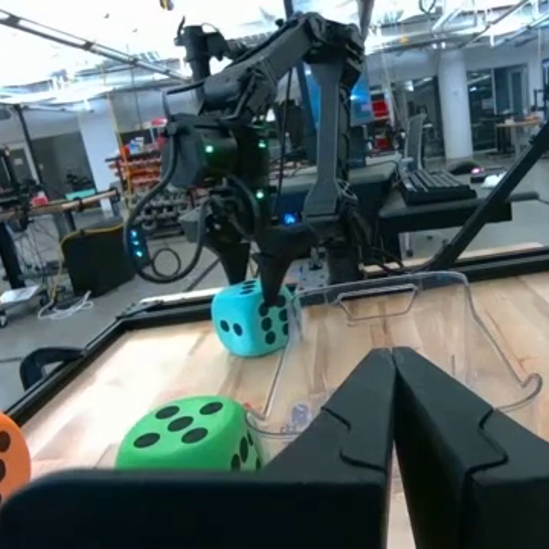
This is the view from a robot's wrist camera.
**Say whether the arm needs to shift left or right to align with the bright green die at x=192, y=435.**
My answer: left.

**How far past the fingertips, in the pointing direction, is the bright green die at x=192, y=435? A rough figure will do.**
The bright green die at x=192, y=435: 17 cm.

